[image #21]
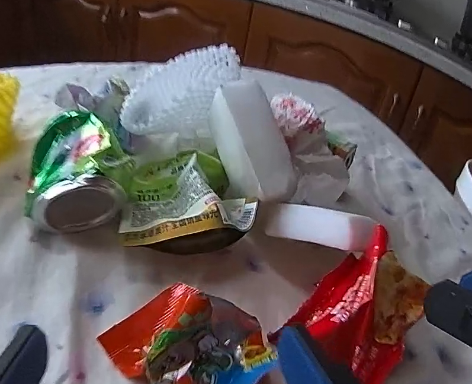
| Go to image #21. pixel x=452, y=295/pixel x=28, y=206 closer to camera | pixel x=452, y=295 |
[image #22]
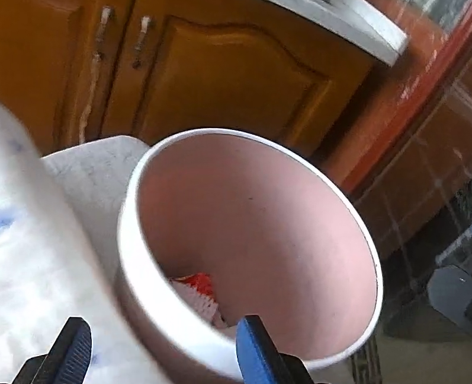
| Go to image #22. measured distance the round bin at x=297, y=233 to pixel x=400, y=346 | 116 centimeters |
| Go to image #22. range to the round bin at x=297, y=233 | 35 centimeters |
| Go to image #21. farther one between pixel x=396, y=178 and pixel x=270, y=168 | pixel x=396, y=178 |
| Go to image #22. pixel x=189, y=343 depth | 18 centimeters |
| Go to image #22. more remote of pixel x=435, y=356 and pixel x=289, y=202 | pixel x=435, y=356 |
